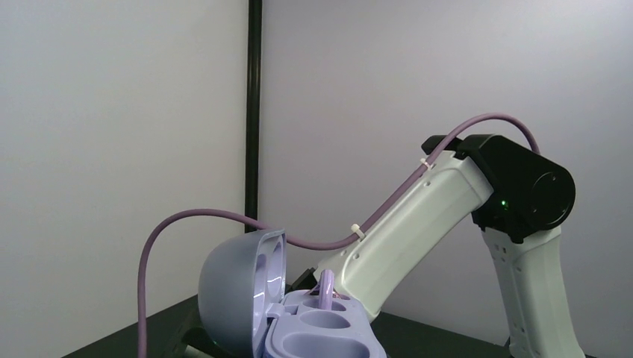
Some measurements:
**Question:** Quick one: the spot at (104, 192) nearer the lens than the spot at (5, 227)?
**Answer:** no

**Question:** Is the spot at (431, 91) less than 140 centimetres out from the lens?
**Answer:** yes

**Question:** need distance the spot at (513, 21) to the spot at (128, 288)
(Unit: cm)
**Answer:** 97.1

